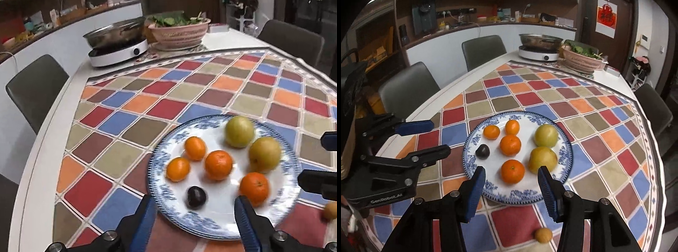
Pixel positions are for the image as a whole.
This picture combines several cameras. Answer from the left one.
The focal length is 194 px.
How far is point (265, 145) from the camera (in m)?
0.240
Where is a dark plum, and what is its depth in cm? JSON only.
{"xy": [196, 197], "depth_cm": 22.3}
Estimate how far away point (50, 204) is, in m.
0.243
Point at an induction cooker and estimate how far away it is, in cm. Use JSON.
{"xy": [117, 45], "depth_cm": 59.7}
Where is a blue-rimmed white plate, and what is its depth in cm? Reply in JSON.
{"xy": [286, 185], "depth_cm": 23.5}
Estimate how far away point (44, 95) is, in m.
0.602
